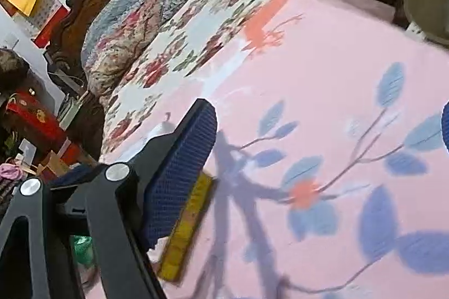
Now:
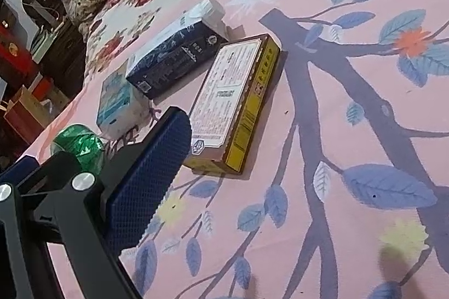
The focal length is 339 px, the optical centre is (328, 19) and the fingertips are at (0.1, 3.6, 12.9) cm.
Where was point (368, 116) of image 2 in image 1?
[258, 259]
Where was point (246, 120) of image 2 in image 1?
[178, 242]
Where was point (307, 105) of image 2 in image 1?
[222, 237]
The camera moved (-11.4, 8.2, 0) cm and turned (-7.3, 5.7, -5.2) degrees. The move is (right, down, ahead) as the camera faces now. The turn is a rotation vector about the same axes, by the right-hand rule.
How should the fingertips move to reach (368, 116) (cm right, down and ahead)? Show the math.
Same point in image 1: (258, 259)
Lens distortion: too large to triangulate
Estimated depth ~ 21.5 cm
Right of the camera ~ 2.6 cm
Down from the camera ~ 6.4 cm
Offset = (right, down, depth) - fingertips = (2.6, 6.4, 21.5) - (0.1, 3.6, 12.9) = (2.5, 2.8, 8.6) cm
Is that point where the fingertips would close? no
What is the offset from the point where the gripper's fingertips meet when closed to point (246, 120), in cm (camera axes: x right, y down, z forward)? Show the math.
Same point in image 1: (178, 242)
Lens distortion: too large to triangulate
Estimated depth ~ 24.2 cm
Right of the camera ~ -6.2 cm
Down from the camera ~ 7.6 cm
Offset = (right, down, depth) - fingertips = (-6.2, 7.6, 24.2) - (0.1, 3.6, 12.9) = (-6.3, 4.0, 11.3) cm
Is that point where the fingertips would close? no
